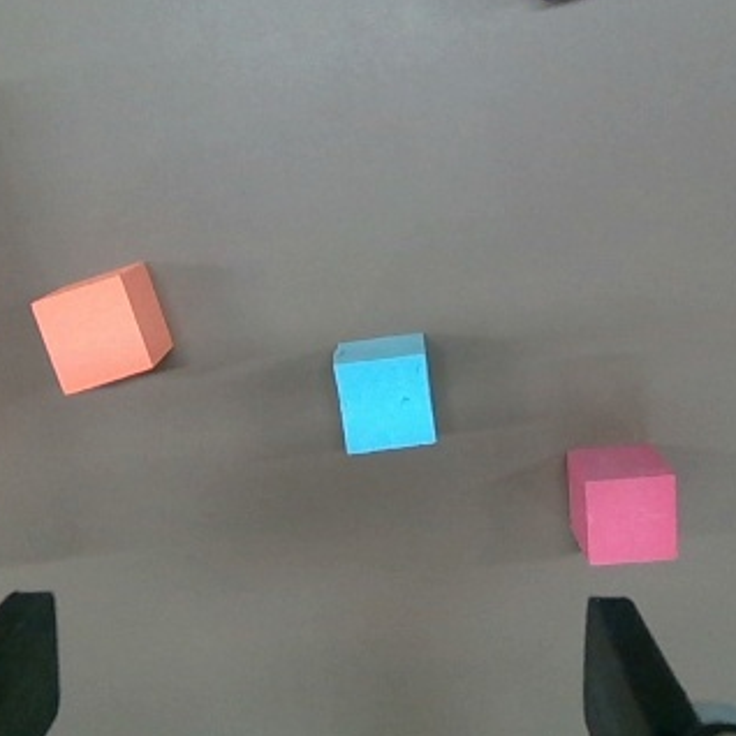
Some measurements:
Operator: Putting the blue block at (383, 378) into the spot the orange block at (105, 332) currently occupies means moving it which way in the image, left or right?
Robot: left
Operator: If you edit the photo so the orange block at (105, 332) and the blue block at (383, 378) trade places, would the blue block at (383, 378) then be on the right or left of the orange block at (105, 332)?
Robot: left
